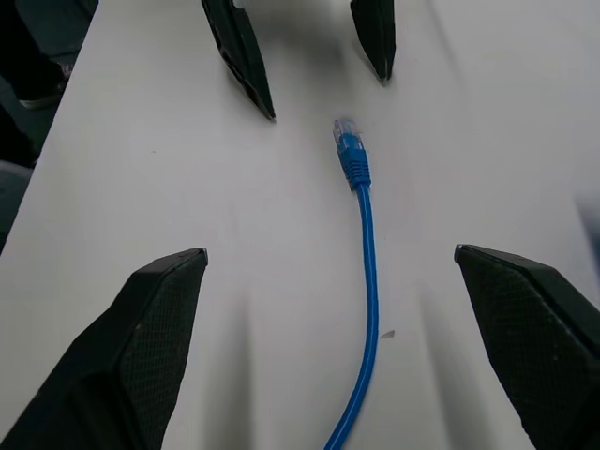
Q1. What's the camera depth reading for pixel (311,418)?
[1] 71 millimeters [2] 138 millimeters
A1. [2]

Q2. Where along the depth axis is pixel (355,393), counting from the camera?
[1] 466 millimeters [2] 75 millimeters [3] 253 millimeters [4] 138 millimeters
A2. [4]

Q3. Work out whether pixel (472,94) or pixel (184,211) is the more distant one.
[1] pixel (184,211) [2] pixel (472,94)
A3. [2]

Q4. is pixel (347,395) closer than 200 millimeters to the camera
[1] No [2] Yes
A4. [2]

